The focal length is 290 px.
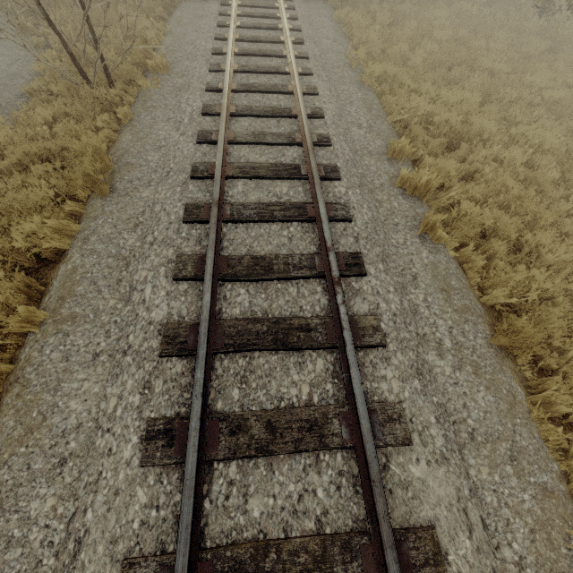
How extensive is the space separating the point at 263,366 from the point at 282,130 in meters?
4.69

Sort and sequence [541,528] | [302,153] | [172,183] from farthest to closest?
[302,153]
[172,183]
[541,528]

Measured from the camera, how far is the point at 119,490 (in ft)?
8.02

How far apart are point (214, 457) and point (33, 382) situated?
2.14m

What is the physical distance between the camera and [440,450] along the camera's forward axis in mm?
2783

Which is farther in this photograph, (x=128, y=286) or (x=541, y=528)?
(x=128, y=286)

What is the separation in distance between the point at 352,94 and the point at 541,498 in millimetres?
7944

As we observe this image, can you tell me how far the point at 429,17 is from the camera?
11.2 meters

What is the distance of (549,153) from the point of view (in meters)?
6.62

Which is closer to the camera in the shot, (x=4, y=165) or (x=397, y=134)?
(x=4, y=165)

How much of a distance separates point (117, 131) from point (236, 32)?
4989mm

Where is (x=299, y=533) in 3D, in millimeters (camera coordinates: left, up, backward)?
(-107, -2035, -2363)

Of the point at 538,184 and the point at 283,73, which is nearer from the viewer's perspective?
the point at 538,184

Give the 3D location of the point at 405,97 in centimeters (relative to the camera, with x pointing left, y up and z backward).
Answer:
(-301, 481, -728)

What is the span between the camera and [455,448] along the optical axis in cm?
287

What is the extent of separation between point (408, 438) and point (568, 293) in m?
3.90

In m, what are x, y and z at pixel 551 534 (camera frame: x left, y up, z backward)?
(-2.40, -2.23, -2.59)

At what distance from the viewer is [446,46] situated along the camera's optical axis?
9297 millimetres

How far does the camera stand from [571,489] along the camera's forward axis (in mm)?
2963

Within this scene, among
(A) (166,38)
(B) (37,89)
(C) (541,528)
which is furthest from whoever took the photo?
(A) (166,38)

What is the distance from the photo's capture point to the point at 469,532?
2467 millimetres

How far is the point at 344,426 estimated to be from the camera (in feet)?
9.05

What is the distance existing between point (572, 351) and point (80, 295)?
6459 mm
